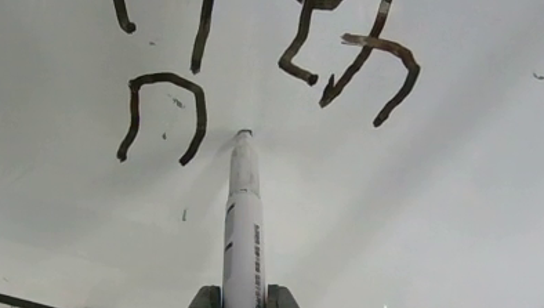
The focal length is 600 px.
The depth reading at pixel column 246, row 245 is 14.3 cm.
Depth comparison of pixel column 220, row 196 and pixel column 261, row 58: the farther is pixel column 220, row 196.
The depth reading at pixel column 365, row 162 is 19.4 cm.
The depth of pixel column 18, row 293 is 24.1 cm.
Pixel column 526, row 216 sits 20.9 cm from the camera.
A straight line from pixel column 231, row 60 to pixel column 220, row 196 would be 5.4 cm long.
